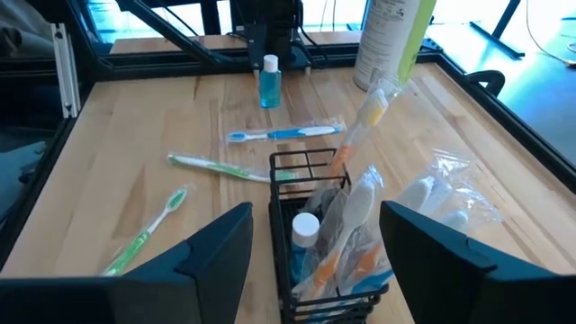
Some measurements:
Q: Ranking the objects by how close they appear to the image's bottom edge, closest first, does the small blue bottle at column 271, row 75 rank above the white cap at column 304, row 221?
A: no
Q: Would the white cap at column 304, row 221 need a longer hook than the small blue bottle at column 271, row 75 to pull it in to the camera?
A: no
Q: Suppose the wrist-camera picture is spun 180 degrees. Of the white cap at column 304, row 221 or the small blue bottle at column 271, row 75, which ends up closer to the image's top?
A: the white cap
Q: Does the white cap at column 304, row 221 fall short of being as far from the camera as the small blue bottle at column 271, row 75?
A: yes
